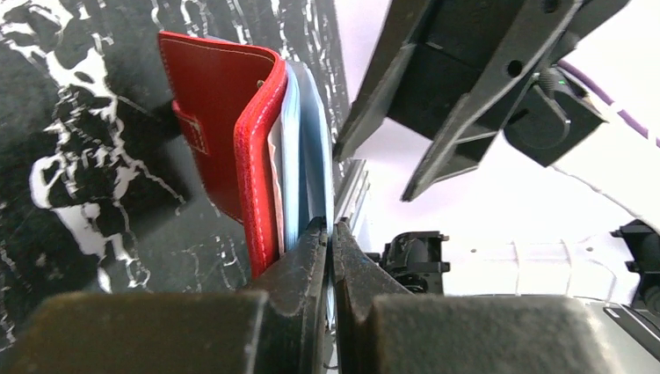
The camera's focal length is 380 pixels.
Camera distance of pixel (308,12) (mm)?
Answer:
roughly 468 mm
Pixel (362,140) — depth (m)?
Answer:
roughly 0.202 m
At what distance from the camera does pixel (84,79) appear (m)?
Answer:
roughly 0.169 m
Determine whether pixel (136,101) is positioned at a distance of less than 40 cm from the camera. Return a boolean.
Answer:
true
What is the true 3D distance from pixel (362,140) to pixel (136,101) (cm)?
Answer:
roughly 12.0 cm
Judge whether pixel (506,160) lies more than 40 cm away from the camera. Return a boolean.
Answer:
true
